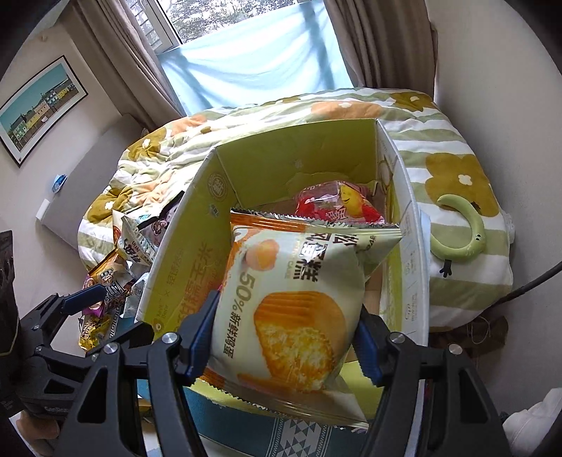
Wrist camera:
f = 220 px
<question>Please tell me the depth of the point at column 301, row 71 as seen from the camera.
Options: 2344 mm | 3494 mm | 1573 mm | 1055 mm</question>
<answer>1055 mm</answer>
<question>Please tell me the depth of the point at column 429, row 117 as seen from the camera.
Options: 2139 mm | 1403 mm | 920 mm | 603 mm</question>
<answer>603 mm</answer>
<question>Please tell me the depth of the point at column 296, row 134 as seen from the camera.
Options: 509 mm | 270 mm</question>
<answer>270 mm</answer>
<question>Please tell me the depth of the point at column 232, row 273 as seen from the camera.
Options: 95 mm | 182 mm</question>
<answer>95 mm</answer>
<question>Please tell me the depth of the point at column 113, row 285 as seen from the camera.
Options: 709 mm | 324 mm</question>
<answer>324 mm</answer>
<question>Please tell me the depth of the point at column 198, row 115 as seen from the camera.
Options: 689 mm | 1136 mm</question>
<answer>1136 mm</answer>
